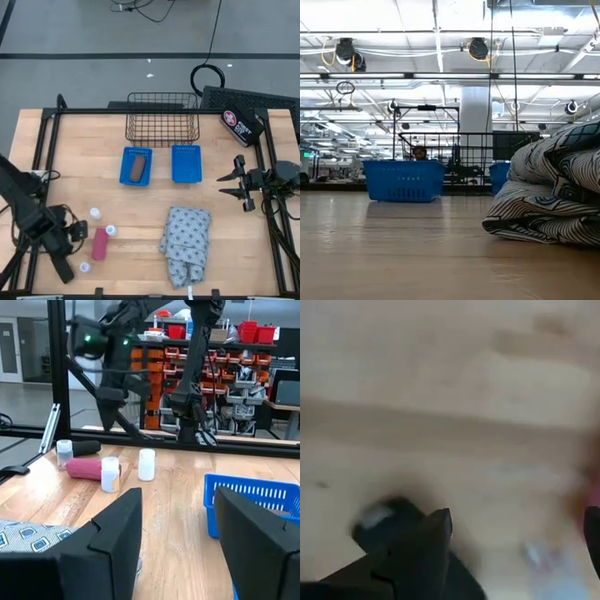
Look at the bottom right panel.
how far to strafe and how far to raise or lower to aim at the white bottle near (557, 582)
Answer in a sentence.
Before approaching the white bottle near (557, 582), the arm must first move 1.9 in to the right and 5.1 in down.
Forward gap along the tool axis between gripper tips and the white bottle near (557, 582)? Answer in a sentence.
The remaining forward travel before the fingers are even with the white bottle near (557, 582) is 4.3 in.
